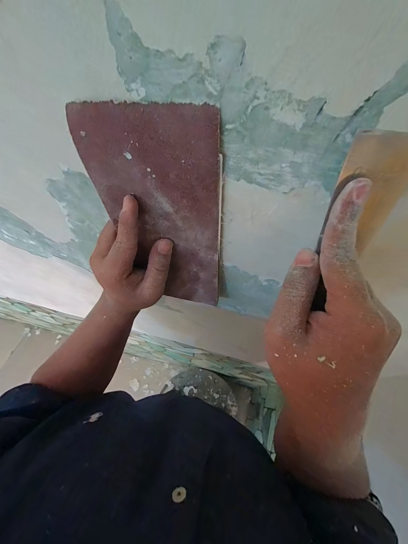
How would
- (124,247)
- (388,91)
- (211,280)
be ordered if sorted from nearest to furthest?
(388,91), (124,247), (211,280)

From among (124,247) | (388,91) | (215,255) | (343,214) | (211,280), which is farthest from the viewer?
(211,280)

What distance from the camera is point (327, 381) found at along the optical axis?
13.7 centimetres

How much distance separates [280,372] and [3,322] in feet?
8.095

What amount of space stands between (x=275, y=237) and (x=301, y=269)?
0.056 metres

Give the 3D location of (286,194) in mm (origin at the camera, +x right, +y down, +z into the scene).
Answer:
(61, -58, 167)

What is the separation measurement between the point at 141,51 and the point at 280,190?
114 millimetres

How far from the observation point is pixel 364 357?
0.131 meters

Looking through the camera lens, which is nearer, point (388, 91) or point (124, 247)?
point (388, 91)

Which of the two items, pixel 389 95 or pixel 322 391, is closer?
pixel 389 95

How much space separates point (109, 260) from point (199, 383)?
1361 mm

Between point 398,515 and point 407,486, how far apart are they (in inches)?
2.21

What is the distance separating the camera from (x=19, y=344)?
1765mm

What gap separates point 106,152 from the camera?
0.509 ft

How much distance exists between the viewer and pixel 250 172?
0.160 metres

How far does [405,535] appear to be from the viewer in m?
0.407

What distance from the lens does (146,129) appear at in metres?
0.141

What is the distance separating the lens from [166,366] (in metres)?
1.715

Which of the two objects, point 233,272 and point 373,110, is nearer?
point 373,110

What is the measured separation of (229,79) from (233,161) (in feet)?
0.154

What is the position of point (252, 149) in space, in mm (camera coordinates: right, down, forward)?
(31, -79, 145)

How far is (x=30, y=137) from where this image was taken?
40.4 centimetres

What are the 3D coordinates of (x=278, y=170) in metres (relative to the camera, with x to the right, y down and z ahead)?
(0.051, -0.069, 0.153)
